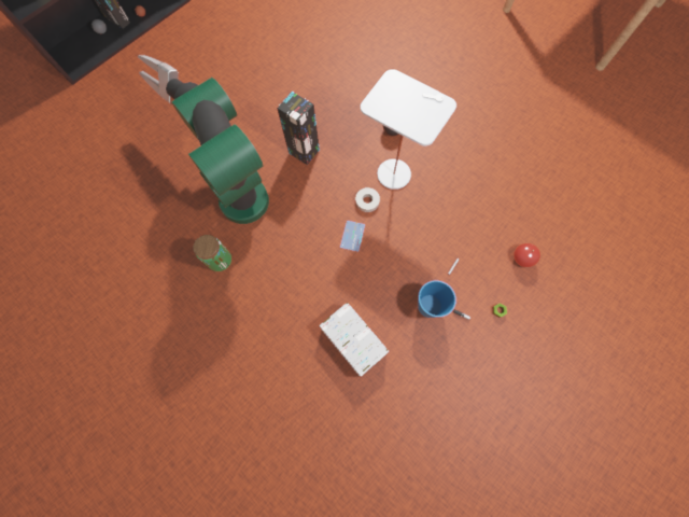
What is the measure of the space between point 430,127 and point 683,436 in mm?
967

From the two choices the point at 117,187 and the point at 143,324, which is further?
the point at 117,187

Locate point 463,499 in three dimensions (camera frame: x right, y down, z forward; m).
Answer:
(0.279, 0.564, 0.916)

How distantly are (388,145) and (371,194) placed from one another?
18.7 cm

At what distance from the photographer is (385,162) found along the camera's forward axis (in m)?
1.192

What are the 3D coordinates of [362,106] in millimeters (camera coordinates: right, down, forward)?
(41, -350, 897)

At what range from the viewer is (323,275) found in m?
1.091

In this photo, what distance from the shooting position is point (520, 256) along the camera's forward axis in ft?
3.447

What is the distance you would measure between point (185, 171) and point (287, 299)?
52.1 cm

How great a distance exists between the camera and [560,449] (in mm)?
946

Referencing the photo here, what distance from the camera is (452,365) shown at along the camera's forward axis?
1010 mm

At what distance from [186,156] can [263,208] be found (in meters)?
0.324

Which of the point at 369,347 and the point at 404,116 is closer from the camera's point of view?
the point at 404,116

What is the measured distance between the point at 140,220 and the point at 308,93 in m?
0.661

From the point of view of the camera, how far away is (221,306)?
1067mm

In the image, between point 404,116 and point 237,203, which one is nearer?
point 404,116

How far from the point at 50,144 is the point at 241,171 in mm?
832

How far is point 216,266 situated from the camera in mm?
1052

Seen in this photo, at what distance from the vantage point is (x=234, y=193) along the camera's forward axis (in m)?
0.995

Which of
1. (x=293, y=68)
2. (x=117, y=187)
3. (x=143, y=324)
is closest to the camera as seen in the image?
(x=143, y=324)

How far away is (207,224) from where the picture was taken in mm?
1143

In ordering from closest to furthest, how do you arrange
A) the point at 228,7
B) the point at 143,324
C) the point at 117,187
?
the point at 143,324 → the point at 117,187 → the point at 228,7

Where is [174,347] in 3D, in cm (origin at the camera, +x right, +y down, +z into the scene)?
(-44.9, 23.5, 103.4)
